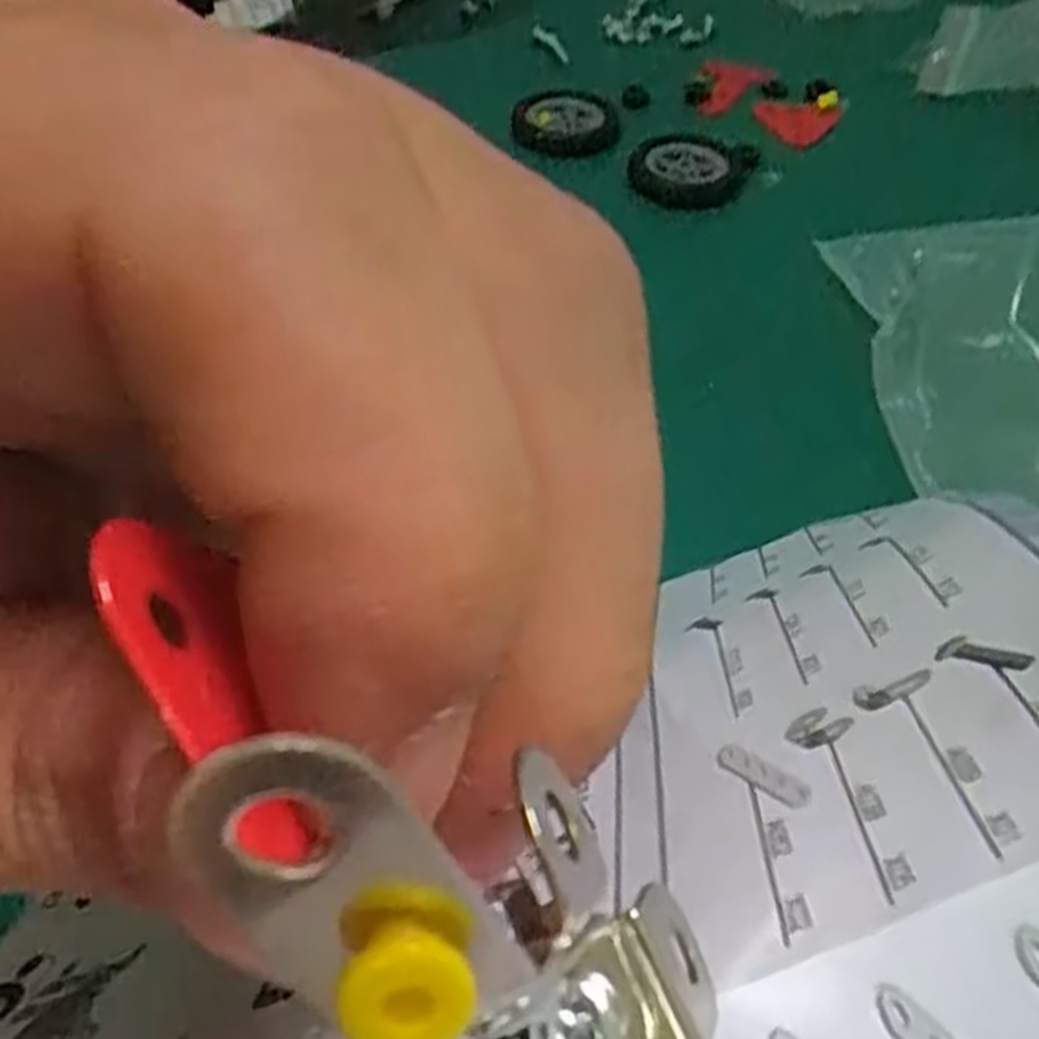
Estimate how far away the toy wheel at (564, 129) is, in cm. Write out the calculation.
Edge pixels: (510, 124), (619, 124)
True span ≈ 3.8 cm
Apparent span = 619 − 510 = 109 px
Focal length ≈ 1100 px
Depth = focal length × true span / apparent span = 1100 × 3.8 / 109 = 38.3 cm
